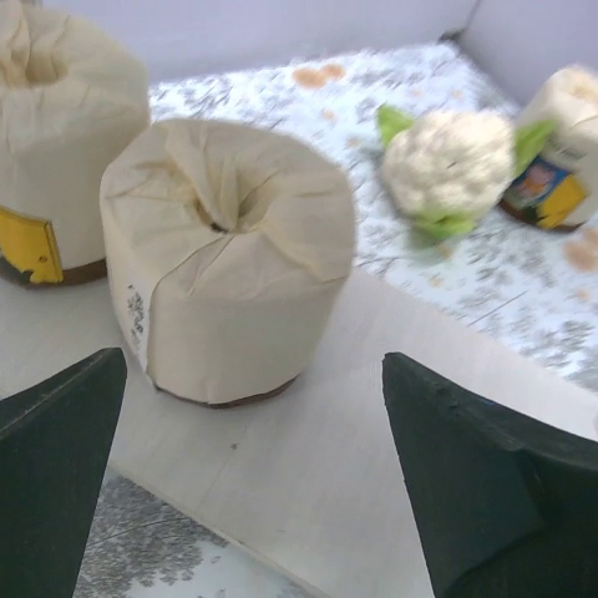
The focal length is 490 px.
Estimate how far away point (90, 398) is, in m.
0.12
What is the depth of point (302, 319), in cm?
21.1
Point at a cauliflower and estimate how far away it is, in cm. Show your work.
Location: (450, 162)
Endpoints: (458, 233), (465, 112)
Size in the image = sqrt((465 - 458)**2 + (233 - 112)**2) = 121 px
Physical size ~ 10.8 cm
Depth = focal length * physical size / size in the image = 490 * 10.8 / 121 = 43.7 cm
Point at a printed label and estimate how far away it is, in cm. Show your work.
Location: (547, 192)
Endpoints: (525, 215), (567, 170)
Size in the image = sqrt((567 - 525)**2 + (215 - 170)**2) = 62 px
Physical size ~ 5.7 cm
Depth = focal length * physical size / size in the image = 490 * 5.7 / 62 = 45.0 cm
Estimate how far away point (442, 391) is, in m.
0.11
